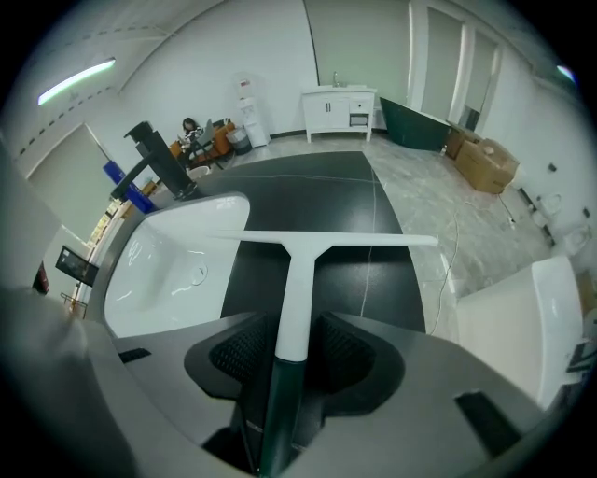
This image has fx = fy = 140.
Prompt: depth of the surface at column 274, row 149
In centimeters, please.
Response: Roughly 198.1 centimeters

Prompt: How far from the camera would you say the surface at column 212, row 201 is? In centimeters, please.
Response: Roughly 23.0 centimeters

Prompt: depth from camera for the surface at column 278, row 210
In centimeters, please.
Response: Roughly 18.3 centimeters

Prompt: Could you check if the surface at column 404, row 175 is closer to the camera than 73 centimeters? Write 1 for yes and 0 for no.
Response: 0

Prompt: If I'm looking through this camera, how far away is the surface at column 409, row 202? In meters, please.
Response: Roughly 1.060 meters

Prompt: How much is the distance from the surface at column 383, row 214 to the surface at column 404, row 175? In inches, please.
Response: Roughly 66.5 inches

